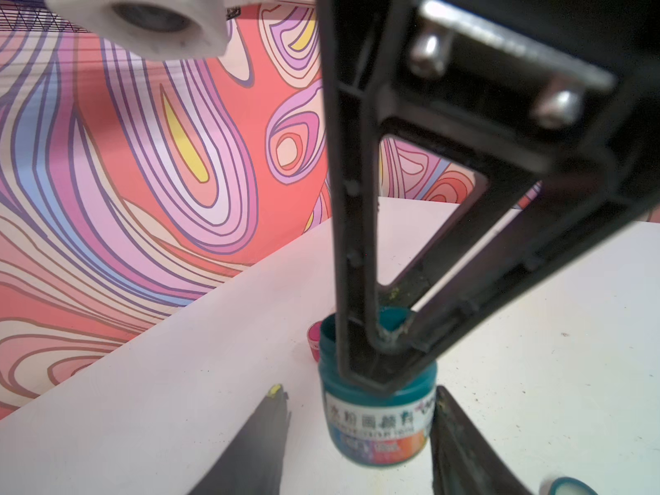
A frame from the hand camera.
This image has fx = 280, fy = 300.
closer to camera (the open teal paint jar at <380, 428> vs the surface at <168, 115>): The open teal paint jar at <380, 428>
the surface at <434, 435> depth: 9.1 centimetres
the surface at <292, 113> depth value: 63.0 centimetres
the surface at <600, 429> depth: 20.7 centimetres
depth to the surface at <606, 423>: 21.0 centimetres
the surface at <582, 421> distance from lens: 21.5 centimetres
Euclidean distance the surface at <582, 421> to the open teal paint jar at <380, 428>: 25.8 centimetres
